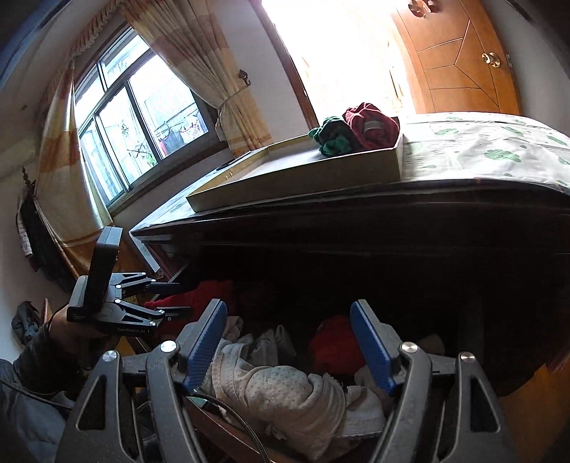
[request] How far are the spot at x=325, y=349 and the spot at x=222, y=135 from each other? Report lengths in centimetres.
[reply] Roughly 141.1 centimetres.
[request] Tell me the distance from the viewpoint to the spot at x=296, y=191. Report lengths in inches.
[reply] Roughly 8.6 inches.
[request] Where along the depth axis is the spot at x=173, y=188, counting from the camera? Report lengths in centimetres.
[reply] Roughly 155.2 centimetres.
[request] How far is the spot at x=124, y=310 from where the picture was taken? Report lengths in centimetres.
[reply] Roughly 26.3 centimetres.
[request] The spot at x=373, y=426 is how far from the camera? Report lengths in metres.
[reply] Roughly 0.134 metres.
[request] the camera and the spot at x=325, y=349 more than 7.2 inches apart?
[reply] Yes.
